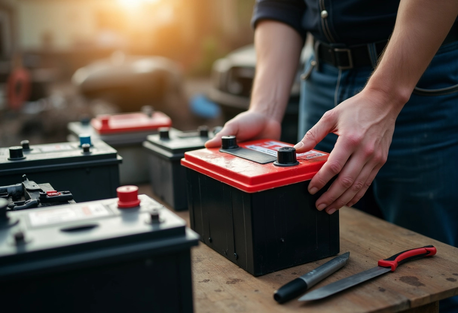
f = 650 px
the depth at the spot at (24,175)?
roughly 1065 millimeters

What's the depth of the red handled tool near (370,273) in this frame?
roughly 925 millimeters

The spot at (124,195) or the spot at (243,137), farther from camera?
the spot at (243,137)

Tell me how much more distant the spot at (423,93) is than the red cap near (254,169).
roughly 255 millimeters

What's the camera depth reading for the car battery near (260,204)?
roughly 921 millimeters

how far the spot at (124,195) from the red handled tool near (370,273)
roughly 361 millimeters

